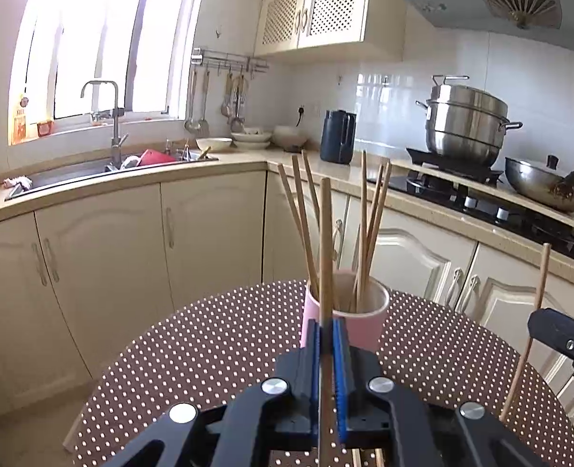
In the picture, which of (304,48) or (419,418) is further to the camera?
(304,48)

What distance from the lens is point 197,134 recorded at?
1.454m

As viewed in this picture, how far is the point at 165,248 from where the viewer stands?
0.961m

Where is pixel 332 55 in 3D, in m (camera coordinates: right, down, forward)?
(0.207, -0.920, 1.305)

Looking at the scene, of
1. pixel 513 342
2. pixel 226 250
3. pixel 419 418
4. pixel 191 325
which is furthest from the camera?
pixel 226 250

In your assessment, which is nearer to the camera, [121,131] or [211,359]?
[211,359]

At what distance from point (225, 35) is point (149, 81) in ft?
1.568

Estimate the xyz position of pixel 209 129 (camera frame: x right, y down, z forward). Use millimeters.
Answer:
(-434, -567, 1510)

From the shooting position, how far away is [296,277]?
1.160m

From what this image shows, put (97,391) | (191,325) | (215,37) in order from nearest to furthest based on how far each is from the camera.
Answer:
(97,391) → (191,325) → (215,37)

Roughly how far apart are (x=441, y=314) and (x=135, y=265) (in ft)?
2.957

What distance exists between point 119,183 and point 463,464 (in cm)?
94.4

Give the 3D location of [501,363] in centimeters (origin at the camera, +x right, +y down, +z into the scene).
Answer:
(29.8, 18.1, 30.2)

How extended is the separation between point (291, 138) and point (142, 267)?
1.052m

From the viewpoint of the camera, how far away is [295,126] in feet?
5.835

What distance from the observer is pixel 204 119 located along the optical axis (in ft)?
4.809

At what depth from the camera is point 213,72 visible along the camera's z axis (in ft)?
4.549

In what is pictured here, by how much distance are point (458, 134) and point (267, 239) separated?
0.848 m

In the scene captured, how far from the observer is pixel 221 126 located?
5.073 ft

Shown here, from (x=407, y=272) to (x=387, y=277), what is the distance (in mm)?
75

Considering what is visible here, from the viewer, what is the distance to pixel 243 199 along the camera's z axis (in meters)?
1.126

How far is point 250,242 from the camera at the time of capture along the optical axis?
1223mm

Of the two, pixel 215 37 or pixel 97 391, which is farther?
pixel 215 37
